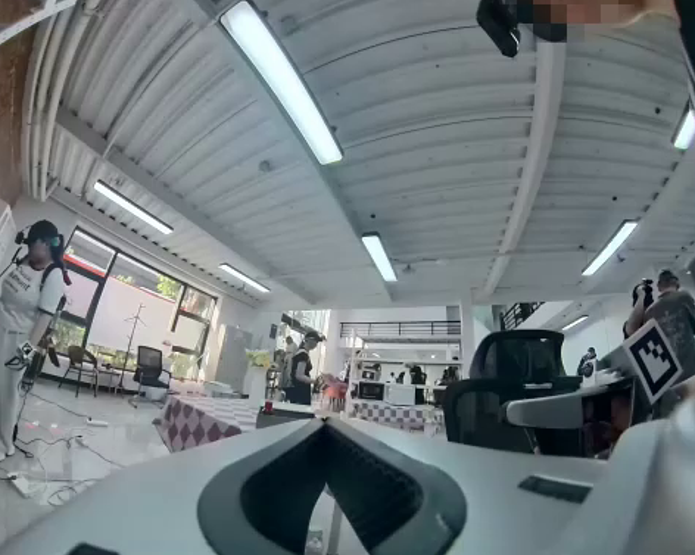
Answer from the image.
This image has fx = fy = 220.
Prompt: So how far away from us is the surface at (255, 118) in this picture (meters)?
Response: 1.66m

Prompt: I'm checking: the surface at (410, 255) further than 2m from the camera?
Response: yes

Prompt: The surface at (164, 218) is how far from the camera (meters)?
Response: 2.88m

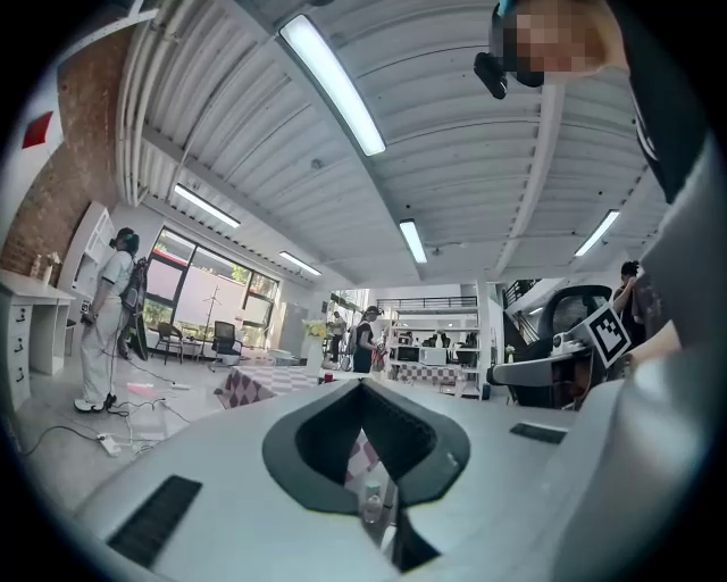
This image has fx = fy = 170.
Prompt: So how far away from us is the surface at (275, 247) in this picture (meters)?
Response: 3.86m

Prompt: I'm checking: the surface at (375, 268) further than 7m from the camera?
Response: no

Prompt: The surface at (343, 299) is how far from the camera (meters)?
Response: 5.41m

